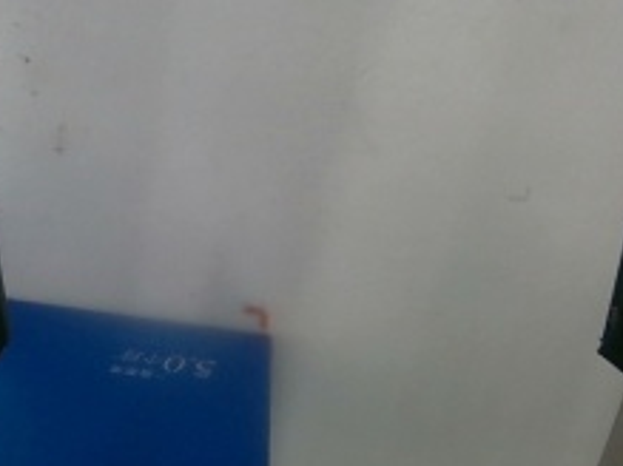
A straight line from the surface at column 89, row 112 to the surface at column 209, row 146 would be four centimetres long.
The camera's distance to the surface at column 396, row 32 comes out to twenty centimetres.
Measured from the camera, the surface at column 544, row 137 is twenty-one centimetres away.
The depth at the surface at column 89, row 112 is twenty centimetres.
